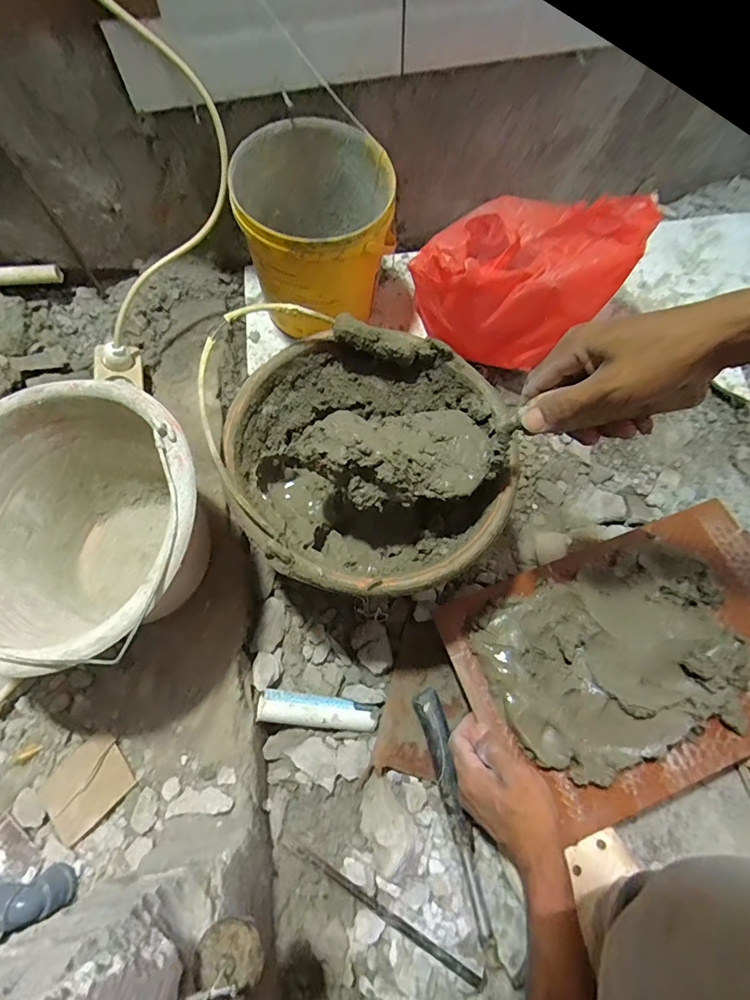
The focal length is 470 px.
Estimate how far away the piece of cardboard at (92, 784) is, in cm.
44.4
